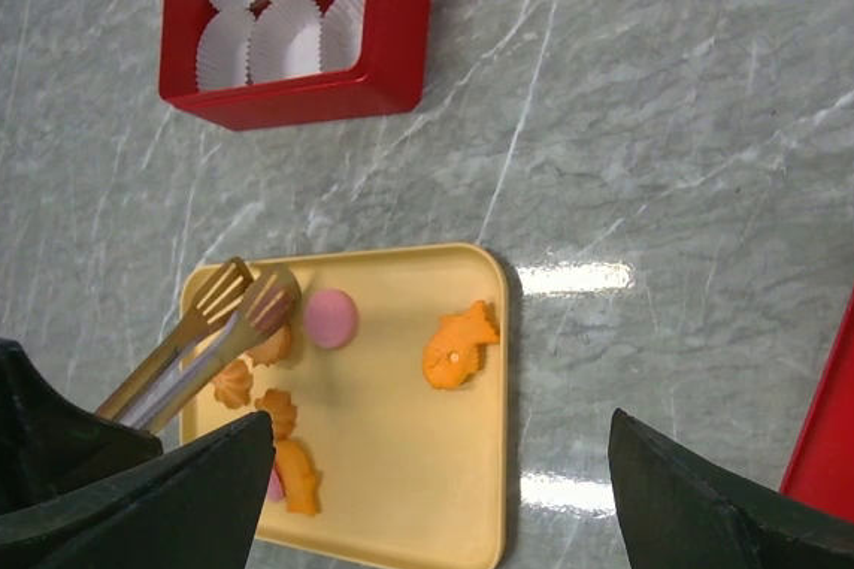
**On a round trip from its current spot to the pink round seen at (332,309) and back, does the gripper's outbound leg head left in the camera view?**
yes

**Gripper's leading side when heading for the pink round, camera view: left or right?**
left

